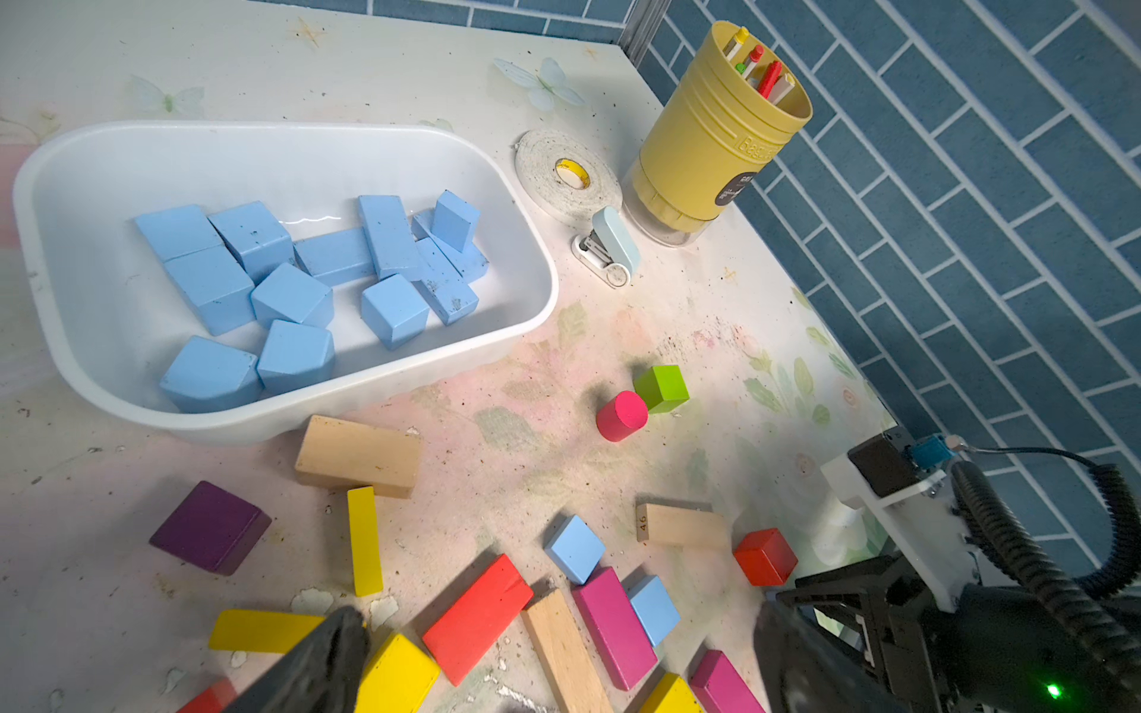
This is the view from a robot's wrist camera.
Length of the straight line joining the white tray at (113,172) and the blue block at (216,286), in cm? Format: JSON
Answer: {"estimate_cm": 6.5}
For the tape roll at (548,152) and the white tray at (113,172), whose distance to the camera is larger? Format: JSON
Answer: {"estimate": "tape roll"}
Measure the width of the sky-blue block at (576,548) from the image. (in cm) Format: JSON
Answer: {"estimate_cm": 3.0}
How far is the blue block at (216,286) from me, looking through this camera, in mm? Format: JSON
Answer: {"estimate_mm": 217}
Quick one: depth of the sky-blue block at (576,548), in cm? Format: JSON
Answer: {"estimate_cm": 26.0}
